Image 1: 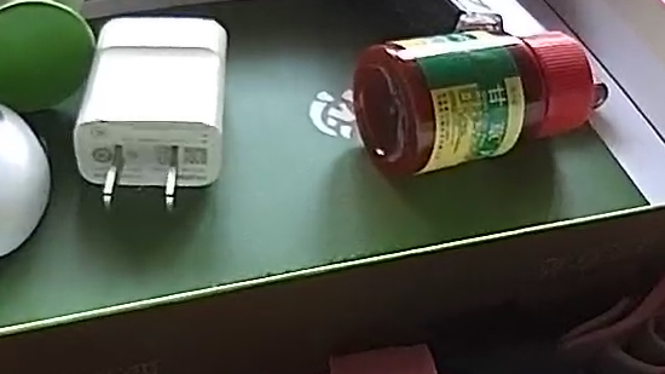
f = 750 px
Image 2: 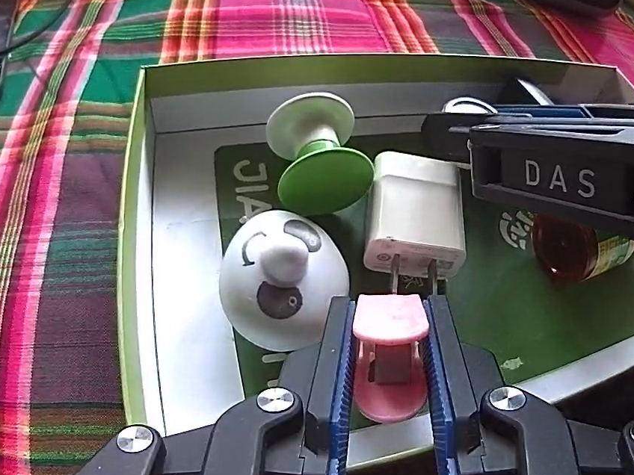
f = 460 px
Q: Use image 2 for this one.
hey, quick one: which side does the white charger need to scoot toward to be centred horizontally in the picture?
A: left
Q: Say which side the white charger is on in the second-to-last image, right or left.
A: left
